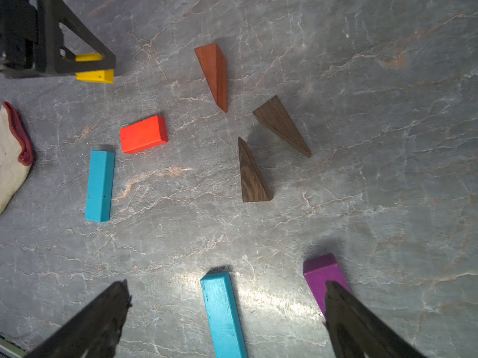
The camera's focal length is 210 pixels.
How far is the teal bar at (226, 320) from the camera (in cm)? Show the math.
Physical size ≈ 3.2 cm
Edges: (209, 324), (238, 318)
Size in pixels = √((238 - 209)² + (324 - 318)²) = 30 px
Depth = focal length × physical size / size in pixels = 210 × 3.2 / 30 = 22.4 cm
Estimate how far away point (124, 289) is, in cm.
9.4
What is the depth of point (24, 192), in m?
0.35
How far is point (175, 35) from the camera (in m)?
0.26
